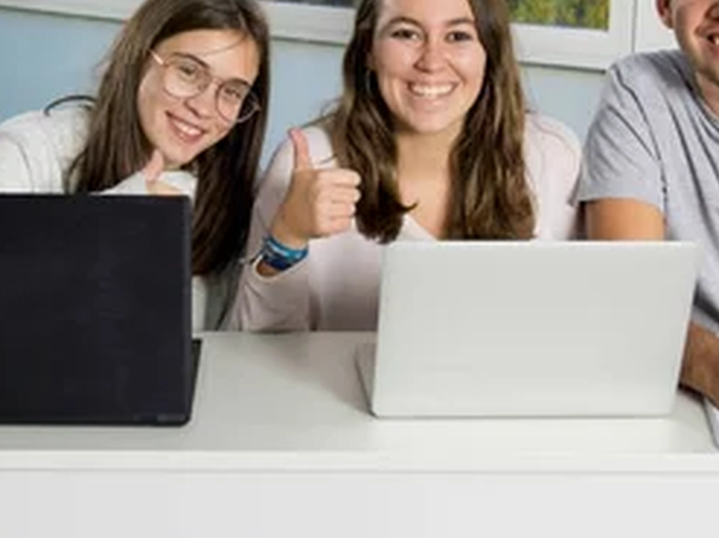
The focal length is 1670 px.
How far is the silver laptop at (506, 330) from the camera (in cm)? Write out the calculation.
Edges: (359, 351), (684, 351)
Physical size: about 29.5 cm
Size in pixels = 684 - 359 = 325 px
Distance = focal length * physical size / size in pixels = 1670 * 29.5 / 325 = 151.6 cm
